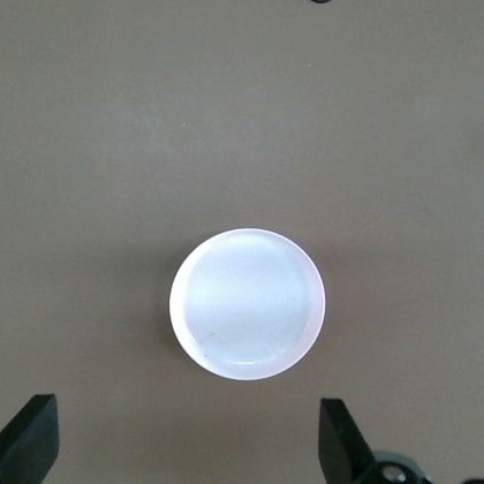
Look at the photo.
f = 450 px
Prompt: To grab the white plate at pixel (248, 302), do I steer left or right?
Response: From what I can see, right.

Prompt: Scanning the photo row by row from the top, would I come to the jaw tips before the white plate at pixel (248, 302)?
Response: No.

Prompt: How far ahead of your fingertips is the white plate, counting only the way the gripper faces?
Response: The white plate: 37.8 centimetres.

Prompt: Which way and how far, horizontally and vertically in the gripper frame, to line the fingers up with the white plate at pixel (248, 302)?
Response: Shift 4.7 centimetres to the right and 5.3 centimetres down.

